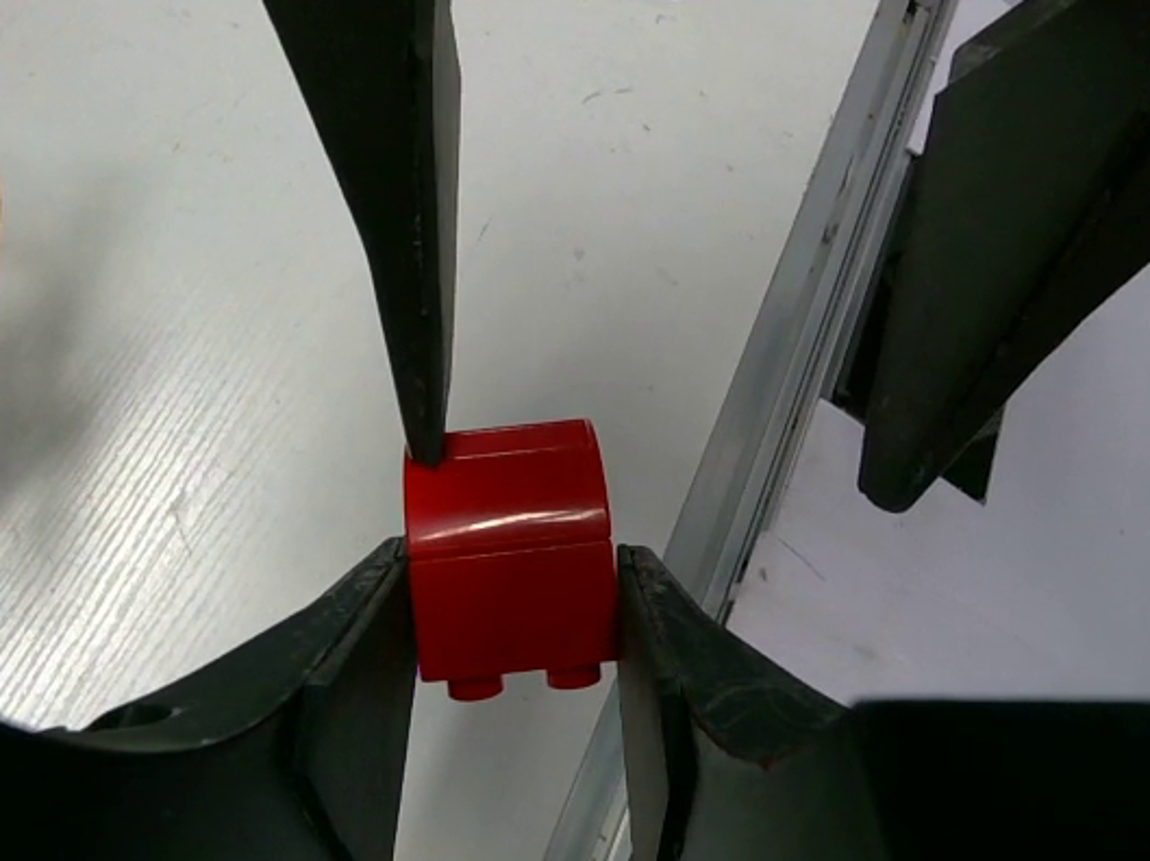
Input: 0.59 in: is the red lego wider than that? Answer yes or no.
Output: yes
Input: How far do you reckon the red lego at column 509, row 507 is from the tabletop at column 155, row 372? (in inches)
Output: about 11.4 in
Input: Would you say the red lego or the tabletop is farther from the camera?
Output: the tabletop
